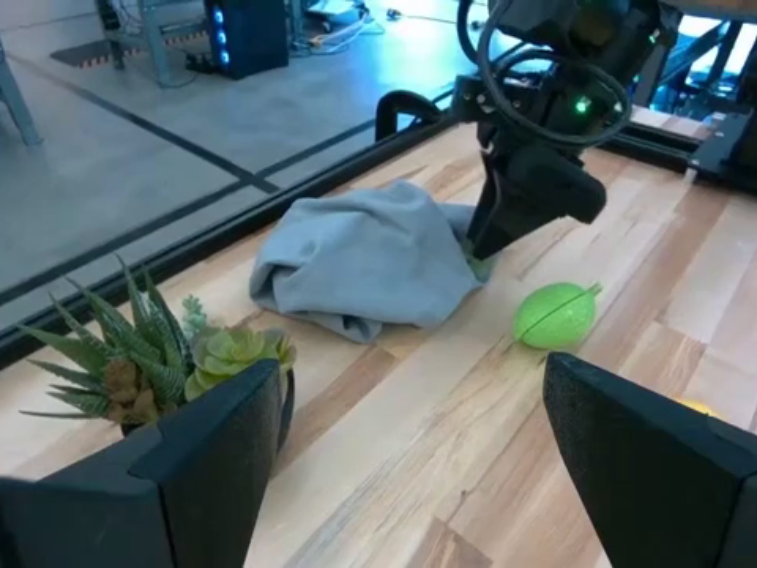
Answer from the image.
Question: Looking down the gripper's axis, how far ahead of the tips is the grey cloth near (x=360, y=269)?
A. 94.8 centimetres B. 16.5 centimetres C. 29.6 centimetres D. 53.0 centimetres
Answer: C.

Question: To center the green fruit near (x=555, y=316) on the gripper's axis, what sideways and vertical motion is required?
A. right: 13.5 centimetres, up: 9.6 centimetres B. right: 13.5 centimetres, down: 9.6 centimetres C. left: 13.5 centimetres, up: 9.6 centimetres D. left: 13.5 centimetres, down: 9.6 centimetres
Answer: B.

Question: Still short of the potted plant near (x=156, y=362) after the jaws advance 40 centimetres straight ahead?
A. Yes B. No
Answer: B.

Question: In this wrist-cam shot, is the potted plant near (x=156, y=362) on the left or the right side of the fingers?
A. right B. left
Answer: B.

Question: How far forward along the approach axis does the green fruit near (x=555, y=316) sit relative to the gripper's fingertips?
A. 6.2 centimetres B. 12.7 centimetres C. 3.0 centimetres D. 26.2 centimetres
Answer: D.

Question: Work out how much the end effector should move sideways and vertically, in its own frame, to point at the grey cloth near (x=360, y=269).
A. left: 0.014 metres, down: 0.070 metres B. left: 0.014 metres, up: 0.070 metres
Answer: A.

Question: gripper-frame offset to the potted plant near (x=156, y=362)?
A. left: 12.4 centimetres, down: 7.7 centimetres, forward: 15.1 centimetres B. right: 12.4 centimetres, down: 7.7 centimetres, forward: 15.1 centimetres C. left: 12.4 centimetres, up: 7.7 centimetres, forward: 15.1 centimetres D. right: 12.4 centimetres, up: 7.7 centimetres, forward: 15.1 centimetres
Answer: A.

